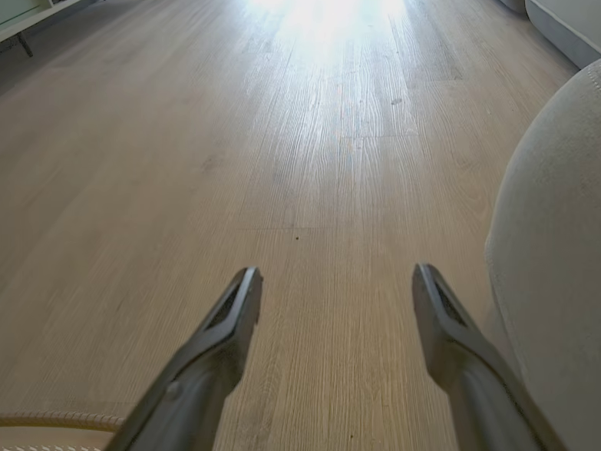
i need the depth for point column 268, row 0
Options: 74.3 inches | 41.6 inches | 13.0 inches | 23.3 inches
74.3 inches
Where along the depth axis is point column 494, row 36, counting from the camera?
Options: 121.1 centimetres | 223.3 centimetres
121.1 centimetres
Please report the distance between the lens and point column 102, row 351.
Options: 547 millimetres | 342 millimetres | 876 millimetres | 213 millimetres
547 millimetres
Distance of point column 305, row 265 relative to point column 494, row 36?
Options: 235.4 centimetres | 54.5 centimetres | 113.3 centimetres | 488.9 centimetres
113.3 centimetres
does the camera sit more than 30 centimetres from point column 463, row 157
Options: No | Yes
Yes
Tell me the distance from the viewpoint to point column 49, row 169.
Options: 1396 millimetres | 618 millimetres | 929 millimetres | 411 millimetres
929 millimetres
